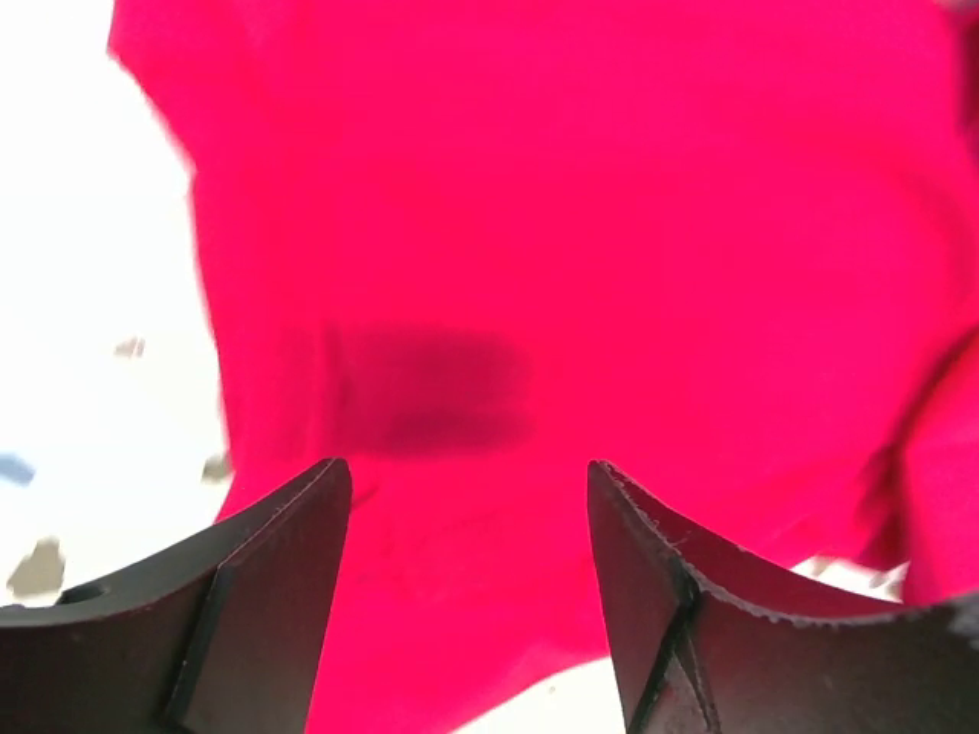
Euclidean distance, fingertips → the red cloth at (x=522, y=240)? No need to be exact.
Approximately 0.07 m.

